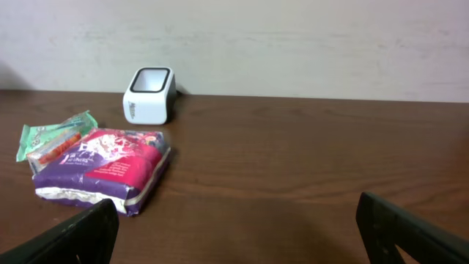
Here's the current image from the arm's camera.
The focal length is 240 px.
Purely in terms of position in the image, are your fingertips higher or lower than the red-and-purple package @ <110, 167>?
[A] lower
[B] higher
[A]
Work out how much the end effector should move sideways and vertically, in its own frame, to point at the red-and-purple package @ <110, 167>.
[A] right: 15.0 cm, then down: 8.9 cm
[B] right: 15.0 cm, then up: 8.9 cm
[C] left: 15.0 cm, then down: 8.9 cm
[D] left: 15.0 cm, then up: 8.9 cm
[C]
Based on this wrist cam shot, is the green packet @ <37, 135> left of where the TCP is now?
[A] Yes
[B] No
[A]
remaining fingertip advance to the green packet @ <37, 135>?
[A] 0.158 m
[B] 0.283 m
[B]
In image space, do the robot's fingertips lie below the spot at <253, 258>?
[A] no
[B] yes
[A]
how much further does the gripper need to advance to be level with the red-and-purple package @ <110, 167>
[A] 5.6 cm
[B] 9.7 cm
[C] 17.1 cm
[C]
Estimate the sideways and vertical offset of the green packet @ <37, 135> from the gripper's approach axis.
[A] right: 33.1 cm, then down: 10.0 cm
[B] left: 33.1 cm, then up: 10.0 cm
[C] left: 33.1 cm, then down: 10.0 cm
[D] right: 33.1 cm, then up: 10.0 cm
[C]
